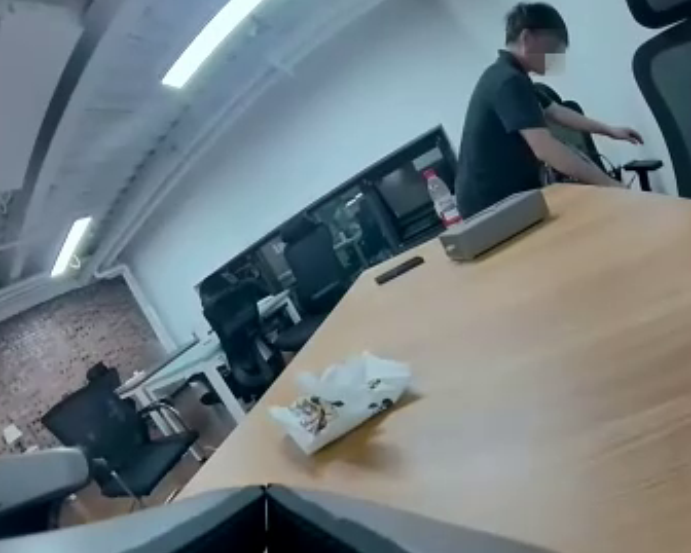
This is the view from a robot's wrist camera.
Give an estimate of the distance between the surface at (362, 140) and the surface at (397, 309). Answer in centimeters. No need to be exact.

274 centimetres

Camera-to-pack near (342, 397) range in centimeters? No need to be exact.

33 centimetres

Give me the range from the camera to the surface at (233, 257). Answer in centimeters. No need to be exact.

375 centimetres

